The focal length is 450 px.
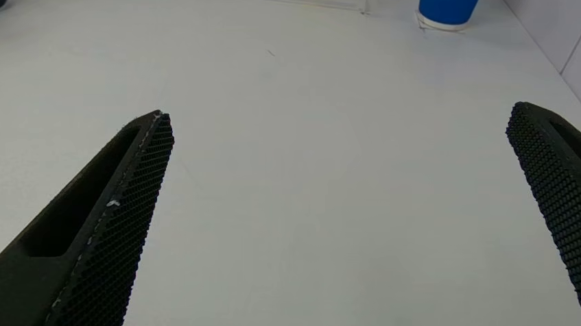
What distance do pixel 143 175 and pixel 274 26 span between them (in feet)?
1.251

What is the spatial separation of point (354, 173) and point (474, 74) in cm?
20.1

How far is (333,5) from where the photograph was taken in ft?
1.672

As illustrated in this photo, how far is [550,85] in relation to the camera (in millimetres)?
421

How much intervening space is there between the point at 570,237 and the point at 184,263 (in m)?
0.194

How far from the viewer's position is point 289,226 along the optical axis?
0.270 meters

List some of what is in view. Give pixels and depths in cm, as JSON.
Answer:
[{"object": "counter", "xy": [302, 161], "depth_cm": 31.3}]

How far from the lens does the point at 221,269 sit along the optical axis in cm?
24.4

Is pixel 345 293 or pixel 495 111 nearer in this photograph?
pixel 345 293

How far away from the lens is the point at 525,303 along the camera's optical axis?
24.2 centimetres

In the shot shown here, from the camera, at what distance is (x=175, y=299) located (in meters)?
0.229

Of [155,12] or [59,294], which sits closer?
[59,294]

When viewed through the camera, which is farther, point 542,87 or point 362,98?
point 542,87

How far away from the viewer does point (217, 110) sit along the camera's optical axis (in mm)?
347

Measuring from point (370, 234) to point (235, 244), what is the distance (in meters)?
0.080

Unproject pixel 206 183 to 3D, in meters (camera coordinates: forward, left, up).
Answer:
(0.289, 0.053, -0.013)

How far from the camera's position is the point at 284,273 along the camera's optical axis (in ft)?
0.805

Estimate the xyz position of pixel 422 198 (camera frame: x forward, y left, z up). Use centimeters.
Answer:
(29.5, -8.8, -2.3)
